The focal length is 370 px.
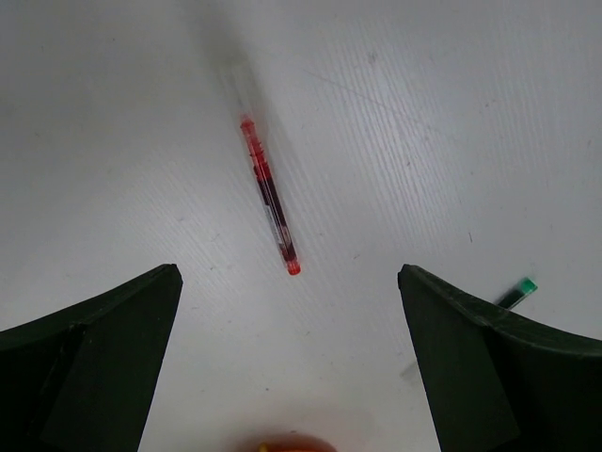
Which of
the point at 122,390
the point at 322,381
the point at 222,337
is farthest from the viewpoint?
the point at 322,381

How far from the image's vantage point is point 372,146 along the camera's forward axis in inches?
9.17

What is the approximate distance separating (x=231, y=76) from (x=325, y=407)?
300 millimetres

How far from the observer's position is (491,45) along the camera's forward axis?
21.2 cm

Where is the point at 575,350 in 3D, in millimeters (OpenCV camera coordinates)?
(45, 20, 60)

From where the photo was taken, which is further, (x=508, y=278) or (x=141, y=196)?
(x=508, y=278)

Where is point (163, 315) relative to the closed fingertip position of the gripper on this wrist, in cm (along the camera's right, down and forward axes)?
(-4.5, 1.4, -1.7)

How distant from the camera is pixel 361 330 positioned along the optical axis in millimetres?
308

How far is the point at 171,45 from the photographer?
19.3 centimetres

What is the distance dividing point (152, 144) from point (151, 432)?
0.900 feet

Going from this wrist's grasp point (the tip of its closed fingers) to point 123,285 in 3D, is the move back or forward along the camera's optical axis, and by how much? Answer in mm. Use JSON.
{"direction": "back", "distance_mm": 34}

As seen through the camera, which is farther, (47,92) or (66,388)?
(47,92)

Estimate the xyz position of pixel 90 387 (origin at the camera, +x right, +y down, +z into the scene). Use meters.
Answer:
(-0.051, 0.038, 0.088)

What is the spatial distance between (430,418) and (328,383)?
0.429ft

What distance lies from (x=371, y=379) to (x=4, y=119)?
0.333 metres

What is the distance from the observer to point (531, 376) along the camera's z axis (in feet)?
0.213

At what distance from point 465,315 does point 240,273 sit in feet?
0.644

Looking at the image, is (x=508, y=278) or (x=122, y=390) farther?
(x=508, y=278)

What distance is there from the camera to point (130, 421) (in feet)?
0.351

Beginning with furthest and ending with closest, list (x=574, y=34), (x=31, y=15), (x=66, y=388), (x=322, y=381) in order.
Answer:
1. (x=322, y=381)
2. (x=574, y=34)
3. (x=31, y=15)
4. (x=66, y=388)

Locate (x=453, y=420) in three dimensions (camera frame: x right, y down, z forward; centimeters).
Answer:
(4.1, 5.1, 9.9)

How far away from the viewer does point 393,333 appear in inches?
12.38

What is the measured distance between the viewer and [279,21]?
194 mm

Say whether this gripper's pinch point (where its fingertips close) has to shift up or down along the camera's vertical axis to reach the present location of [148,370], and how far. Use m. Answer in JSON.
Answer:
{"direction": "down", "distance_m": 0.029}

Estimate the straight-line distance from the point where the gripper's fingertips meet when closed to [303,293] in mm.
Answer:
137

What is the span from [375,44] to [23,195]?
0.744 ft

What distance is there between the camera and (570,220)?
279mm
